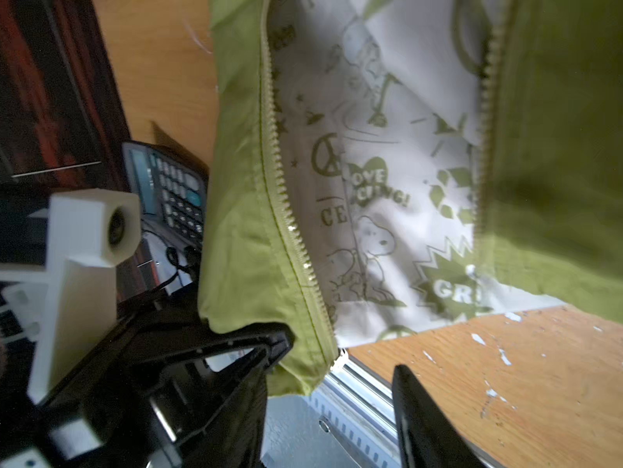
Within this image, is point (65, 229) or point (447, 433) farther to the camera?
point (65, 229)

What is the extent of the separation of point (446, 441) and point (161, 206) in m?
0.44

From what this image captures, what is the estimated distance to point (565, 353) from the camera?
0.452ft

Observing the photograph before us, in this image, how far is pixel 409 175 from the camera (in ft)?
0.46

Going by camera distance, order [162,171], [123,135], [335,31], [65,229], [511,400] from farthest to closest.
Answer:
[123,135]
[162,171]
[511,400]
[335,31]
[65,229]

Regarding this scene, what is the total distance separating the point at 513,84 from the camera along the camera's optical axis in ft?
0.28

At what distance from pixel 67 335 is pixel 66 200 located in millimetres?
59

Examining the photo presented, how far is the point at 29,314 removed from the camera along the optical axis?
127 millimetres

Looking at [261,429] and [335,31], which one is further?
[335,31]

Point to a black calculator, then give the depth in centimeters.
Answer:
(171, 182), 36.1 centimeters

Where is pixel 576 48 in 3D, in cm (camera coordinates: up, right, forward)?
(5.5, 8.5, 7.8)

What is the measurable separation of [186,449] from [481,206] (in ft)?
0.59

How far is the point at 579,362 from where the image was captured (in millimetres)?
135

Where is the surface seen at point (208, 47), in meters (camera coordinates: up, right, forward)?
(0.164, -0.095, 0.248)

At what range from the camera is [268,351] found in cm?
14.6

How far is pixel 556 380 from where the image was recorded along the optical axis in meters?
0.15

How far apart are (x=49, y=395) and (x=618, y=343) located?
26.6 cm

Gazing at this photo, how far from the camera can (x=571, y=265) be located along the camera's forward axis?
9.8 centimetres
